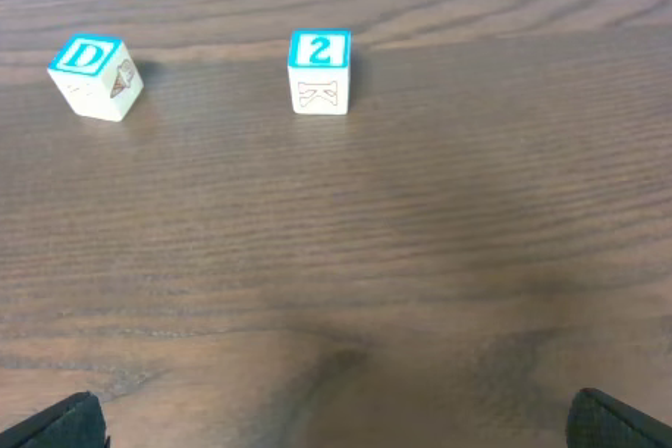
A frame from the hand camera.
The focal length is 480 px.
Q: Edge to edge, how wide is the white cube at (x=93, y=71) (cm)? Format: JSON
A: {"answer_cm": 4.0}
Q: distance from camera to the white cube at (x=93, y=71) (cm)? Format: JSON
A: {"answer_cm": 23.7}
